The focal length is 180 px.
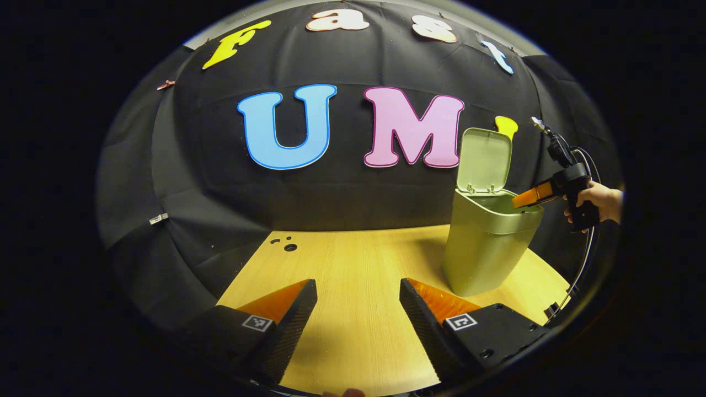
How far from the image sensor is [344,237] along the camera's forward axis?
70.1 cm

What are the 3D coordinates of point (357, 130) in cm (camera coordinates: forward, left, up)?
(48.1, -0.9, 24.7)

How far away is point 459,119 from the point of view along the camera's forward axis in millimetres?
465

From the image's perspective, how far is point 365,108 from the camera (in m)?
0.44

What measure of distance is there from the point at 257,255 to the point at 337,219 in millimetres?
353

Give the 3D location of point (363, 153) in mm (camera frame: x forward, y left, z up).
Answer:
(523, -26, 178)

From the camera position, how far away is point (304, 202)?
619 mm

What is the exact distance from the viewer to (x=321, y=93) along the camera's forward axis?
1.336ft

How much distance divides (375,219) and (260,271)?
476 mm

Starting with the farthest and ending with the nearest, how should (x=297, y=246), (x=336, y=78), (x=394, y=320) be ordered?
(x=297, y=246) → (x=336, y=78) → (x=394, y=320)

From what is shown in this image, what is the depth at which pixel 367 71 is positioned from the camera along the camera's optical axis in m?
0.38

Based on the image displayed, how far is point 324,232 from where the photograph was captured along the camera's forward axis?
0.74m

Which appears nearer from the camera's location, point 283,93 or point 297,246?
point 283,93

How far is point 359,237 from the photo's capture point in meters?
0.70

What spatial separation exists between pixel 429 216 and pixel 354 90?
0.59 metres

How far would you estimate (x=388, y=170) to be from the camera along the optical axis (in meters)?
0.56

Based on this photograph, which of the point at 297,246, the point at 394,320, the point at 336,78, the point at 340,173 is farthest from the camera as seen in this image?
the point at 297,246

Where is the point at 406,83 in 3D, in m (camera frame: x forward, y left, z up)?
(0.404, -0.158, 0.421)

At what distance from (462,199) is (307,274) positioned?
496 mm

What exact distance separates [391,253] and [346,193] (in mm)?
286

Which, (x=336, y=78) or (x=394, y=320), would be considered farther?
(x=336, y=78)

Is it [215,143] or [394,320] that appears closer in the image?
[394,320]

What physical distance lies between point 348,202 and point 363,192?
6.8 cm
